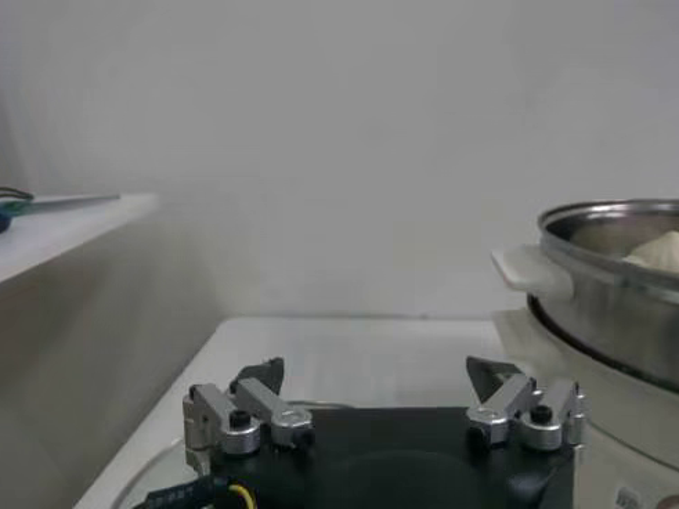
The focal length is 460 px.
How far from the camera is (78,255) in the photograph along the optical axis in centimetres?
75.0

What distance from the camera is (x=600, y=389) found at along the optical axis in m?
0.30

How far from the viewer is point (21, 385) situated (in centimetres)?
84.3

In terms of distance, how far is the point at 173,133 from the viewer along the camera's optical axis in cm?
67.4

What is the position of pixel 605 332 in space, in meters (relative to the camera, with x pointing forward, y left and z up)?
(0.294, -0.176, -0.052)

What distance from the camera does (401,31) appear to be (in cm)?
60.0

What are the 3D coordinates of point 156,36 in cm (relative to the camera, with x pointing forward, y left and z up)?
(63.6, 25.3, 30.1)

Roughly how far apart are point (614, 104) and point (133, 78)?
67.0 centimetres

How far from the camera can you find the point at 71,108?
678 mm

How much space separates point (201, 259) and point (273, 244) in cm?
12.2

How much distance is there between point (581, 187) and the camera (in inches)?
25.09

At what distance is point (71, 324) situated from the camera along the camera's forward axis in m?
0.79

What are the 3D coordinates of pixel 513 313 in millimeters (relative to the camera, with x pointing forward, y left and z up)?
(404, -157, -53)

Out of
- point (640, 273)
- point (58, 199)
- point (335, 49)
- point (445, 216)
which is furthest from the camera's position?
point (445, 216)

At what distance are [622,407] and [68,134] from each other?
76.9cm

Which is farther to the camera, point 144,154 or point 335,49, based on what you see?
point 144,154

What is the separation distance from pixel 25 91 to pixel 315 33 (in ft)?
1.44

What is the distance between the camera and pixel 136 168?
697 mm

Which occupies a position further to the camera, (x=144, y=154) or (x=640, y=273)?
(x=144, y=154)

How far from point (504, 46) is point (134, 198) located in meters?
0.53

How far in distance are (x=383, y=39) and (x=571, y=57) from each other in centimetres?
24.9

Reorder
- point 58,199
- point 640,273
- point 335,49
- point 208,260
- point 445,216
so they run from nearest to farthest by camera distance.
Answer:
point 640,273, point 58,199, point 335,49, point 445,216, point 208,260

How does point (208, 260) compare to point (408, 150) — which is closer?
point (408, 150)
